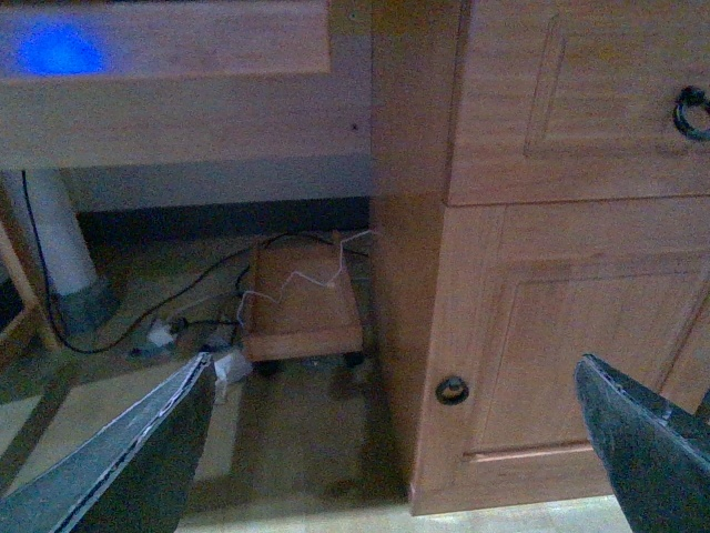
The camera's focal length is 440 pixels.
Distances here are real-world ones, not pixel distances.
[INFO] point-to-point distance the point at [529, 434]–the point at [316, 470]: 42.6 centimetres
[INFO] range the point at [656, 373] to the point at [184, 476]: 66.7 centimetres
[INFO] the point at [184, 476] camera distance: 8.7 centimetres
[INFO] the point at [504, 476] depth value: 66.2 centimetres
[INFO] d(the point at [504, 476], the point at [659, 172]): 47.7 centimetres
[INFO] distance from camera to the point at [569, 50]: 35.2 centimetres
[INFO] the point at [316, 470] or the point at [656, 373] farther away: the point at [316, 470]
